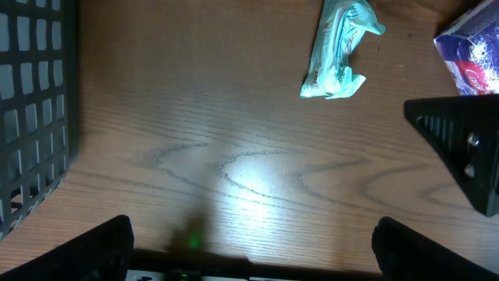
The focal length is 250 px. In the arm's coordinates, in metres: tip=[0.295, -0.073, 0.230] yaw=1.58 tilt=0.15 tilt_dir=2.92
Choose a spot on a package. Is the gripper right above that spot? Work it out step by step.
Package: pixel (466, 43)
Spot straight below the gripper: (244, 109)
Offset right in the image ≈ 0.228 m
Offset up in the image ≈ 0.081 m
Image right, in the arm's axes = (cos(yaw), sin(yaw)) = (cos(1.58), sin(1.58)) = (-0.009, 1.000)
Image up, in the arm's axes = (-sin(yaw), cos(yaw)) = (-1.000, -0.009)
Move = offset right * image right + offset up * image up = 0.228 * (-0.009, 1.000) + 0.081 * (-1.000, -0.009) = (-0.083, 0.227) m
Goal = tip + move = (0.295, -0.073) + (-0.083, 0.227) = (0.212, 0.154) m
Length of the move = sqrt((-0.083)^2 + 0.227^2) = 0.242 m
Lined up (within 0.02 m)? 0.242 >= 0.02, so no
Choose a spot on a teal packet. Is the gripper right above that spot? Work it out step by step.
Teal packet: pixel (348, 19)
Spot straight below the gripper: (244, 109)
Offset right in the image ≈ 0.101 m
Offset up in the image ≈ 0.100 m
Image right, in the arm's axes = (cos(yaw), sin(yaw)) = (cos(1.58), sin(1.58)) = (-0.009, 1.000)
Image up, in the arm's axes = (-sin(yaw), cos(yaw)) = (-1.000, -0.009)
Move = offset right * image right + offset up * image up = 0.101 * (-0.009, 1.000) + 0.100 * (-1.000, -0.009) = (-0.101, 0.100) m
Goal = tip + move = (0.295, -0.073) + (-0.101, 0.100) = (0.194, 0.027) m
Length of the move = sqrt((-0.101)^2 + 0.100^2) = 0.142 m
Lined up (within 0.02 m)? 0.142 >= 0.02, so no
